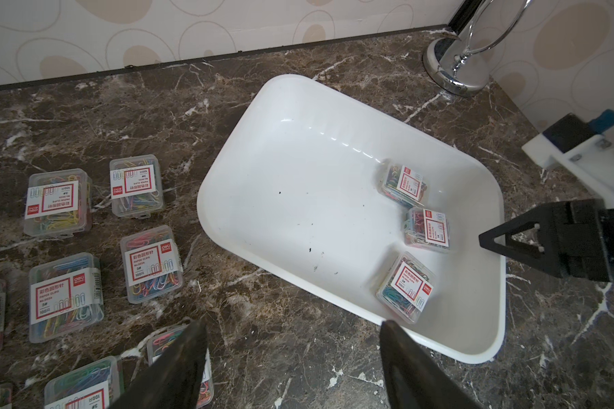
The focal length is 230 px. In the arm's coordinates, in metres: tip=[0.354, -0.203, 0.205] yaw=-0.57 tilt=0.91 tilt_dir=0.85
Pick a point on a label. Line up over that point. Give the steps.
Label: pixel (50, 199)
Where the gripper would land: (262, 322)
Error right in the picture ≈ -0.240 m
Error up in the picture ≈ 0.117 m
Picture right, in the arm's axes = (cos(yaw), sin(yaw)) = (cos(-0.57), sin(-0.57)) = (0.842, -0.540)
Picture up, in the arm's axes = (-sin(yaw), cos(yaw)) = (0.540, 0.842)
Move = error right * picture right + error up * picture up = -0.240 * (0.842, -0.540) + 0.117 * (0.540, 0.842) = (-0.139, 0.228) m
Goal = tip + move = (0.354, -0.203) + (-0.139, 0.228) = (0.215, 0.025) m
Length of the move = sqrt((-0.139)^2 + 0.228^2) = 0.267 m
Already lined up (within 0.02 m)? 0.267 >= 0.02, so no
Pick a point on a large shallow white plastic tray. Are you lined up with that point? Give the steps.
Large shallow white plastic tray: pixel (293, 208)
Where the gripper would land: (262, 322)
Error right in the picture ≈ 0.036 m
Error up in the picture ≈ 0.135 m
Picture right, in the arm's axes = (cos(yaw), sin(yaw)) = (cos(-0.57), sin(-0.57)) = (0.842, -0.540)
Picture up, in the arm's axes = (-sin(yaw), cos(yaw)) = (0.540, 0.842)
Move = error right * picture right + error up * picture up = 0.036 * (0.842, -0.540) + 0.135 * (0.540, 0.842) = (0.103, 0.094) m
Goal = tip + move = (0.354, -0.203) + (0.103, 0.094) = (0.457, -0.109) m
Length of the move = sqrt(0.103^2 + 0.094^2) = 0.139 m
Lined up (within 0.02 m)? 0.139 >= 0.02, so no
